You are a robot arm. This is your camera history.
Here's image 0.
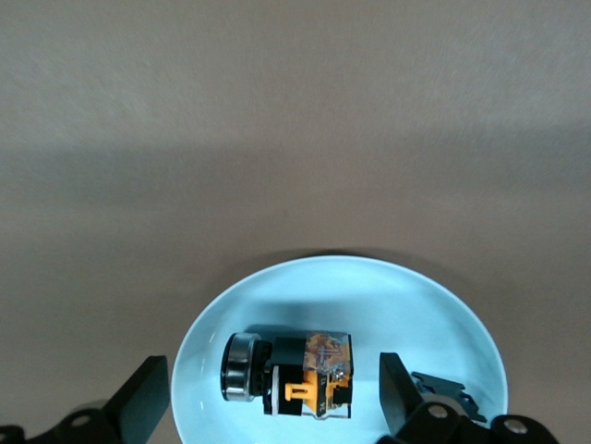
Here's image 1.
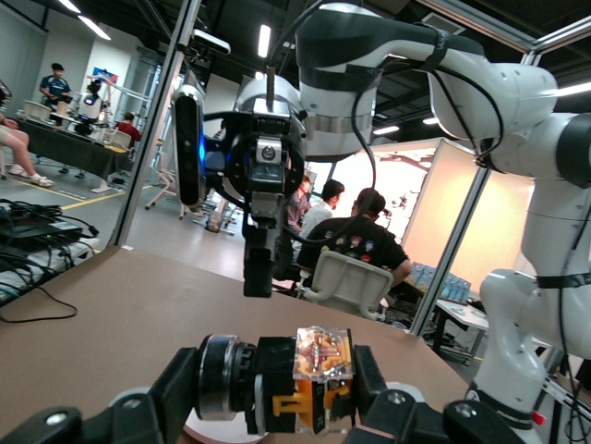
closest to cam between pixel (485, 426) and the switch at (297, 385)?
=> pixel (485, 426)
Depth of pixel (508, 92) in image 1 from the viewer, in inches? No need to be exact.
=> 18
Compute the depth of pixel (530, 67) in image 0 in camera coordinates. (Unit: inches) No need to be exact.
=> 6
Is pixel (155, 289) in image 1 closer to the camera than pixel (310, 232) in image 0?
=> No
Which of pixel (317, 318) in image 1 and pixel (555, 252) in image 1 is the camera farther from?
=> pixel (317, 318) in image 1
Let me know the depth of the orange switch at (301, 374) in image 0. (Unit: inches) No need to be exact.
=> 7
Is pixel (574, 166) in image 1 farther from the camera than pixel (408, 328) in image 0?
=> Yes
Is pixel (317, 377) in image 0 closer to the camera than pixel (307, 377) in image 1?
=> No
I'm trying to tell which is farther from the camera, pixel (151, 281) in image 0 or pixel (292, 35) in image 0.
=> pixel (151, 281) in image 0
